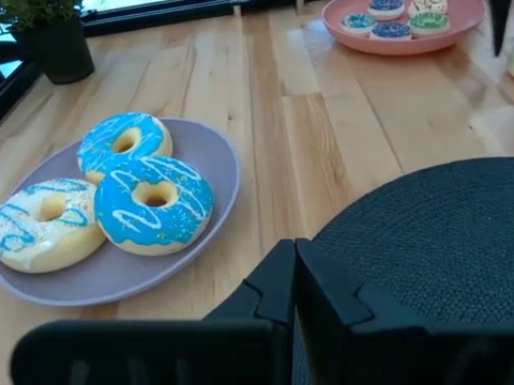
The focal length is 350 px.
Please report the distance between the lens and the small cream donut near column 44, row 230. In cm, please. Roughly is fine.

Around 24 centimetres

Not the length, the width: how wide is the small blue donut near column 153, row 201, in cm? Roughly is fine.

Around 8 centimetres

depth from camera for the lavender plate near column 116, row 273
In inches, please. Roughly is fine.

Around 10 inches

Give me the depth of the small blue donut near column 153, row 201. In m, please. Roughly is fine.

Around 0.26 metres

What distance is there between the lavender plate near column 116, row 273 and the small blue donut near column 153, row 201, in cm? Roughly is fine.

Around 6 centimetres

